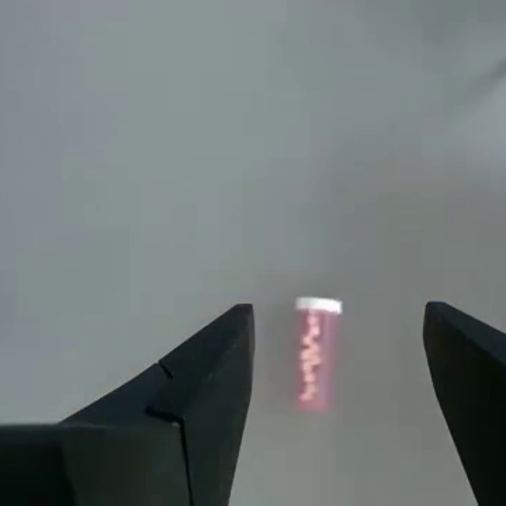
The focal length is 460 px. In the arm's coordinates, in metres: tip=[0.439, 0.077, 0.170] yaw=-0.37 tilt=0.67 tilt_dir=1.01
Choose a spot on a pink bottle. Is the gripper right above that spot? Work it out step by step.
Pink bottle: pixel (315, 350)
Spot straight below the gripper: (280, 364)
Error right in the picture ≈ 0.020 m
Error up in the picture ≈ 0.009 m
Picture right, in the arm's axes = (cos(yaw), sin(yaw)) = (cos(-0.37), sin(-0.37)) = (0.932, -0.362)
Picture up, in the arm's axes = (-sin(yaw), cos(yaw)) = (0.362, 0.932)
Move = error right × picture right + error up × picture up = 0.020 × (0.932, -0.362) + 0.009 × (0.362, 0.932) = (0.022, 0.001) m
New position = tip + move = (0.439, 0.077) + (0.022, 0.001) = (0.461, 0.078) m
Distance to move = √(0.022² + 0.001²) = 0.022 m
Lined up (within 0.02 m)? 0.022 ≥ 0.02, so no
